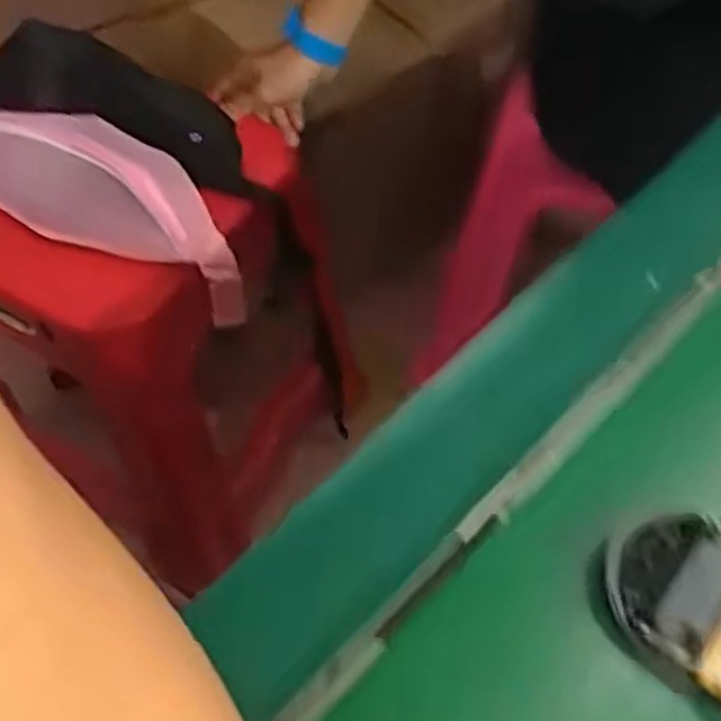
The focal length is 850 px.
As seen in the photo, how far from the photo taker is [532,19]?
122.3cm

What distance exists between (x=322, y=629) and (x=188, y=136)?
568 mm

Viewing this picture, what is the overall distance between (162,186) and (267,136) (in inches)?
8.14

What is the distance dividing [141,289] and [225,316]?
3.15 inches

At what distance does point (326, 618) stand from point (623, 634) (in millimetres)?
110

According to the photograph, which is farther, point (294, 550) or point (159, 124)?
point (159, 124)

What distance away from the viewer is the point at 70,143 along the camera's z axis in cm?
71.4

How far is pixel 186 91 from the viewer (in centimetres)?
79.4

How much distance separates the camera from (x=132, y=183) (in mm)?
708

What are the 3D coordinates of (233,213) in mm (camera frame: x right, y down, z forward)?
(-122, -141, 805)

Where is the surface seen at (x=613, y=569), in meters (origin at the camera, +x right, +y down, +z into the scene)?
(0.089, 0.073, 0.301)

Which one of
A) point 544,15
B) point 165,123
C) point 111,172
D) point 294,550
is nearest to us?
point 294,550

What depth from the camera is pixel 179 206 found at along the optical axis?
718mm

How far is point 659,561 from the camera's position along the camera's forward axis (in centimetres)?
29.9

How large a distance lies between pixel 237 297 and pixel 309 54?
0.24 metres

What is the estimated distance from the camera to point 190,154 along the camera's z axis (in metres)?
0.79

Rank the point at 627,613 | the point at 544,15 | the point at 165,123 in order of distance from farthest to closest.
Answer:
1. the point at 544,15
2. the point at 165,123
3. the point at 627,613

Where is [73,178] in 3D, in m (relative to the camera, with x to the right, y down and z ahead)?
(-0.247, -0.157, 0.718)

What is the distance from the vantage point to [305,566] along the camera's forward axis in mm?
328

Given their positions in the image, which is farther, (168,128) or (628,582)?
(168,128)

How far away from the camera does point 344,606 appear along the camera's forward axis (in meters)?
0.33

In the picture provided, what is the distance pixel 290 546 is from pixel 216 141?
544 millimetres

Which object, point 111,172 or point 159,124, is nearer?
point 111,172
